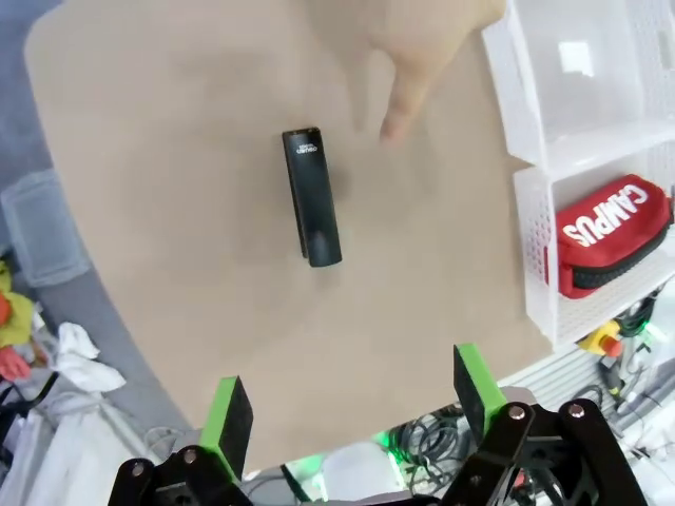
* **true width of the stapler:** 3.1 cm
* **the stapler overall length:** 11.3 cm
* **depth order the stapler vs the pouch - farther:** the pouch
